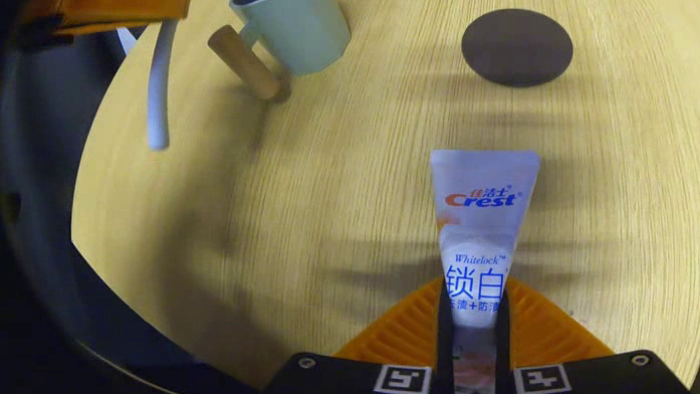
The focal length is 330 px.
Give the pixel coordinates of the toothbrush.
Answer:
[169,35]

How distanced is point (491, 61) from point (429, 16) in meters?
0.090

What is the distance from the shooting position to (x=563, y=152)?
179 millimetres

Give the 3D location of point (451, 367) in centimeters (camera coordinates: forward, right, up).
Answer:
(8.9, 2.6, -6.5)

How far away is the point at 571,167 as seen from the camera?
175 millimetres

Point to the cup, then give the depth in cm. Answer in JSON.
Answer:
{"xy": [289, 16], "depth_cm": 20.4}

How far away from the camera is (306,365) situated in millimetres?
87

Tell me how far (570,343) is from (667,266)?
0.455 feet

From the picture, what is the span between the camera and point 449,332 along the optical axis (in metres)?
0.108

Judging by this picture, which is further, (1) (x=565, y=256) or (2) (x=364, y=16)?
(2) (x=364, y=16)

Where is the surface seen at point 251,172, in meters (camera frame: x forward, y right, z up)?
(0.275, -0.088, 0.021)

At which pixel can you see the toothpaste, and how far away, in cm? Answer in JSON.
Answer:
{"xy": [481, 227], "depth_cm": 12.5}

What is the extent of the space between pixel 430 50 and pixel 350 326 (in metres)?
0.250

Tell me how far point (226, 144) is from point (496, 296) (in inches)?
10.88

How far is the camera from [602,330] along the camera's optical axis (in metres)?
0.141

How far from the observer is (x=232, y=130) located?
0.303 m

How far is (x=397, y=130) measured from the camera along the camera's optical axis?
0.226 metres

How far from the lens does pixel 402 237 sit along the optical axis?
0.205 metres

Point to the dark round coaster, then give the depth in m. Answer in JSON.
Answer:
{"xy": [517, 47], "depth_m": 0.208}

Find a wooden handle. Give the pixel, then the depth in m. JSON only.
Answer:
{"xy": [245, 61], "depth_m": 0.214}

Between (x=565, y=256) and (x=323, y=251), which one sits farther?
(x=323, y=251)

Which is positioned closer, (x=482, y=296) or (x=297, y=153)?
(x=482, y=296)
